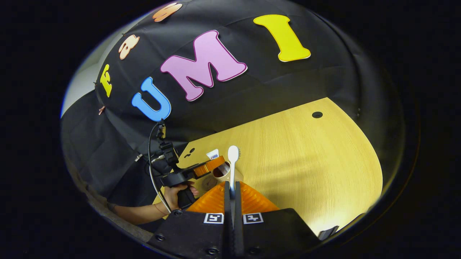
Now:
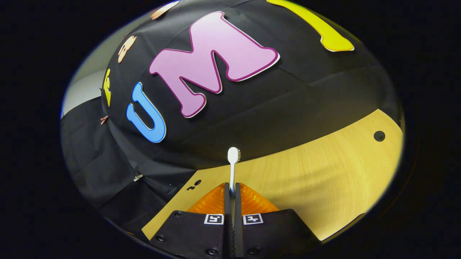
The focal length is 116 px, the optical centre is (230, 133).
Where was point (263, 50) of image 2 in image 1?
[238, 64]
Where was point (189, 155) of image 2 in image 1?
[186, 128]
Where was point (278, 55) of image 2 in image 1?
[247, 67]
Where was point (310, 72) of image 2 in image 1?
[265, 76]
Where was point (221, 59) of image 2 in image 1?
[214, 68]
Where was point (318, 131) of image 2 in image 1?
[271, 109]
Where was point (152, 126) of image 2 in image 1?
[158, 108]
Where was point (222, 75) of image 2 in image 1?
[214, 77]
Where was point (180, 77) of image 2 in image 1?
[186, 76]
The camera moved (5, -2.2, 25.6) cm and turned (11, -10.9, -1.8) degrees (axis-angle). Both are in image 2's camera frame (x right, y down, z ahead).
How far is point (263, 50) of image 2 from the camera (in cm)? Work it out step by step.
Same point in image 1: (238, 64)
Lens distortion: too large to triangulate
Depth ≈ 20.6 cm
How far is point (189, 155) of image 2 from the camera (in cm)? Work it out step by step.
Same point in image 1: (186, 128)
Lens distortion: too large to triangulate
Depth ≈ 57.5 cm
